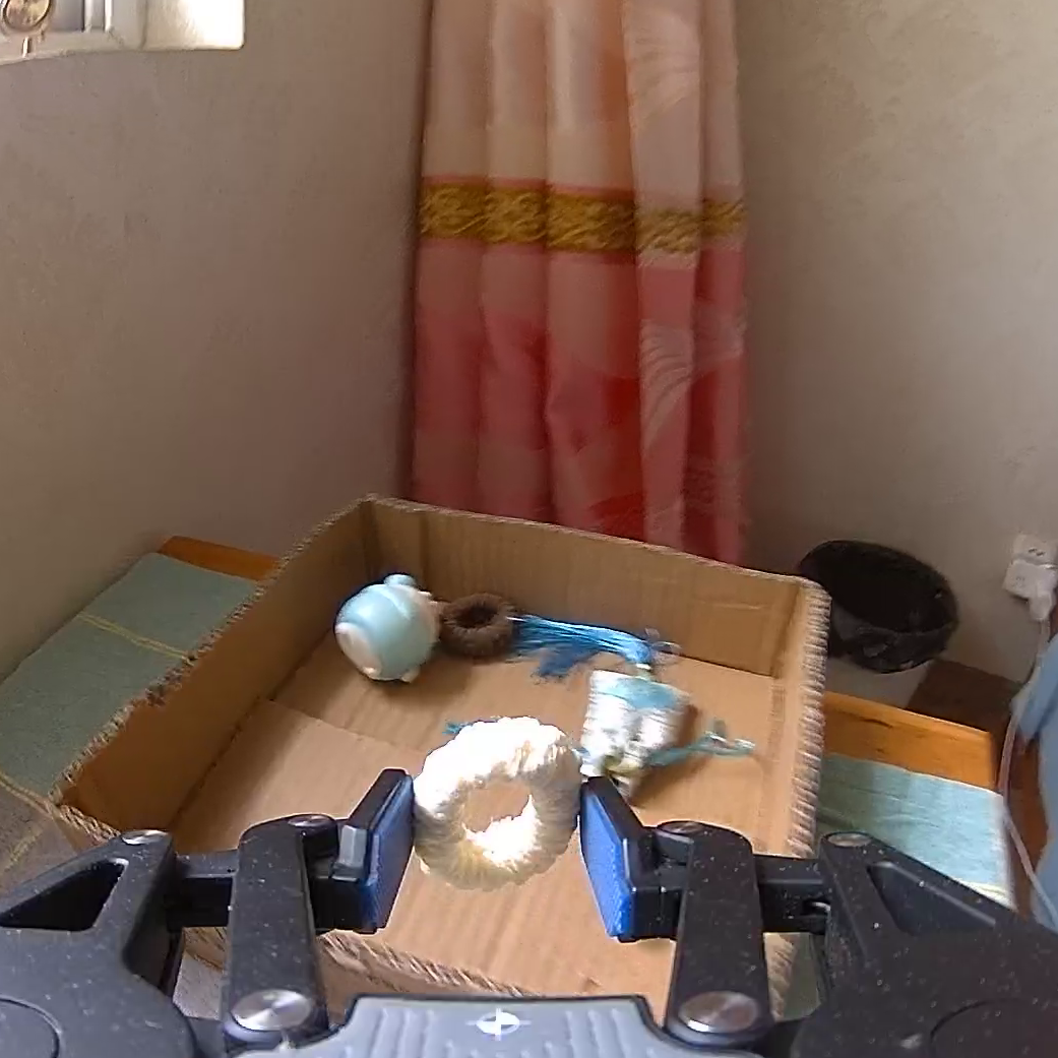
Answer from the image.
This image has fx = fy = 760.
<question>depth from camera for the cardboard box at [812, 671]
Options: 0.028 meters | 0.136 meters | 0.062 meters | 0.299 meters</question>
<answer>0.299 meters</answer>
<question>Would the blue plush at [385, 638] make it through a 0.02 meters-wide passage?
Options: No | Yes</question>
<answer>No</answer>
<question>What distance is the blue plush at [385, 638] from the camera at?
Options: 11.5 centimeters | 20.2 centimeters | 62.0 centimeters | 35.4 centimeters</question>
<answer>35.4 centimeters</answer>
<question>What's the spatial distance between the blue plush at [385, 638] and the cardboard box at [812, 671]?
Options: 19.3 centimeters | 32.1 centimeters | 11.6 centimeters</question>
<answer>19.3 centimeters</answer>
